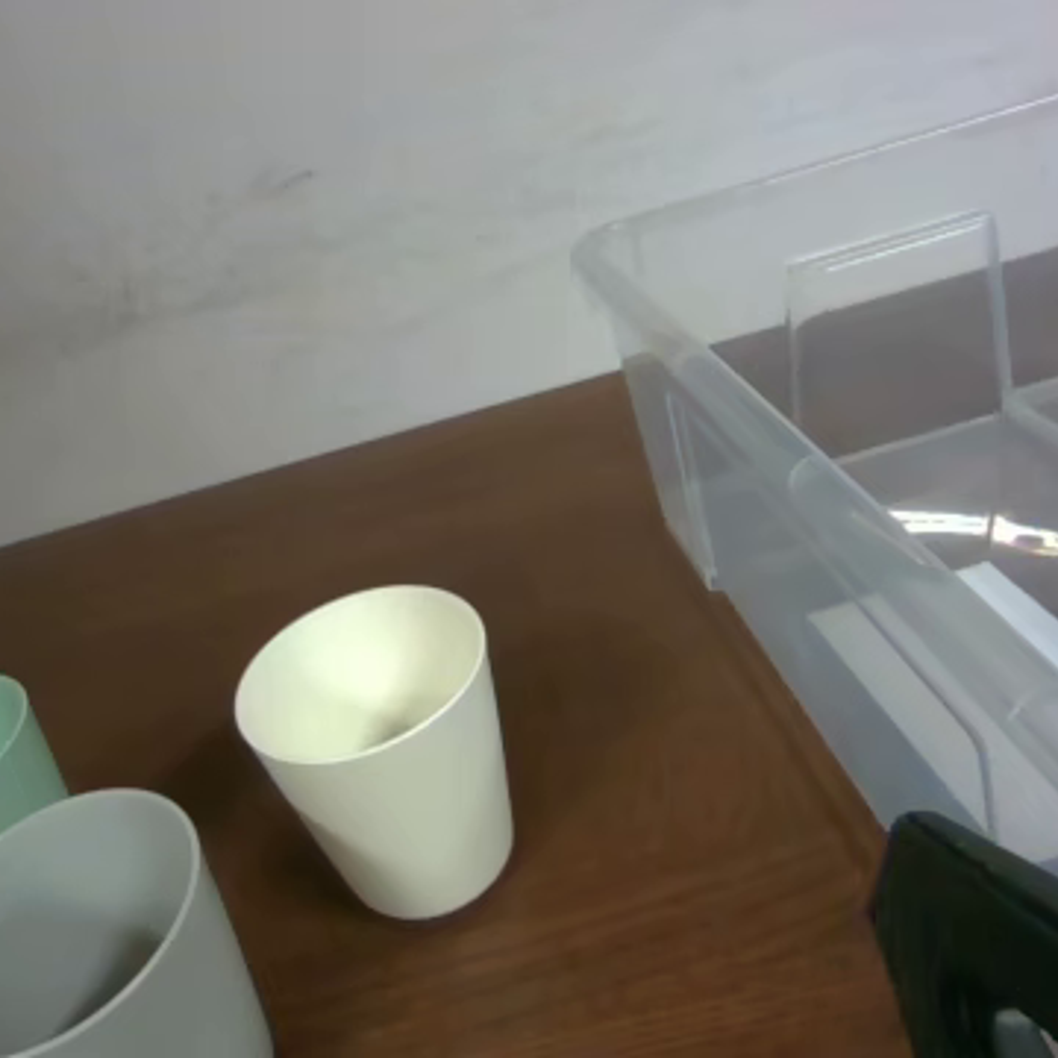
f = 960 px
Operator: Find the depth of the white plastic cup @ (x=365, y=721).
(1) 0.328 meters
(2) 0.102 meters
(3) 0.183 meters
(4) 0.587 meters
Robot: (1) 0.328 meters
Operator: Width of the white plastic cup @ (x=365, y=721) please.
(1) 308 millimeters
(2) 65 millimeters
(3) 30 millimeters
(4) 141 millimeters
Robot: (2) 65 millimeters
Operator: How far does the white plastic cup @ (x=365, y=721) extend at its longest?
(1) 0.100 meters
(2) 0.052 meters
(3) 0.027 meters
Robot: (1) 0.100 meters
